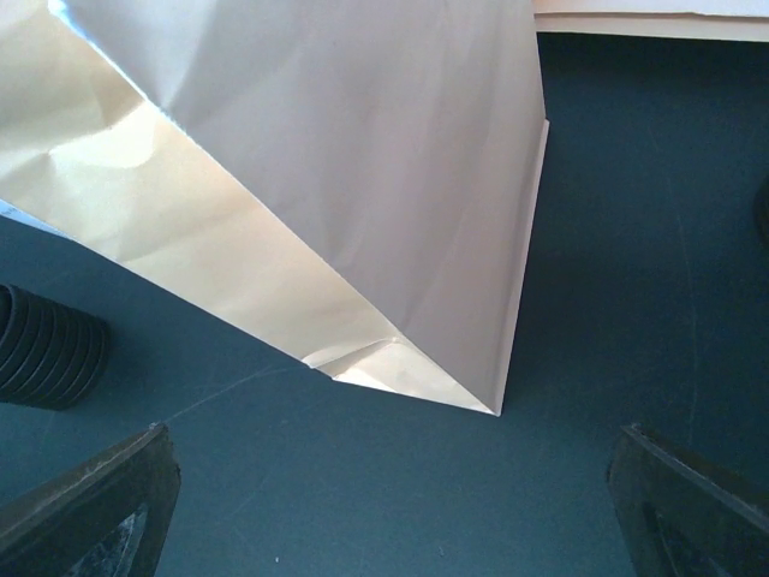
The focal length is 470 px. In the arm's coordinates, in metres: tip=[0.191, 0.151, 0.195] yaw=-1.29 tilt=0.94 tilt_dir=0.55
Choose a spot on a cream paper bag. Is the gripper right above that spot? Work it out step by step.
Cream paper bag: at (319, 168)
Spot straight below the gripper: (512, 488)
Offset right in the image ≈ -0.003 m
Offset up in the image ≈ 0.048 m
Image right, in the arm's axes = (cos(yaw), sin(yaw)) = (cos(-1.29), sin(-1.29)) = (0.277, -0.961)
Image up, in the arm's axes = (-sin(yaw), cos(yaw)) = (0.961, 0.277)
Move = offset right * image right + offset up * image up = -0.003 * (0.277, -0.961) + 0.048 * (0.961, 0.277) = (0.045, 0.016) m
Goal = tip + move = (0.191, 0.151) + (0.045, 0.016) = (0.236, 0.167) m
Length of the move = sqrt(0.045^2 + 0.016^2) = 0.048 m
Lined up (within 0.02 m)? 0.048 >= 0.02, so no
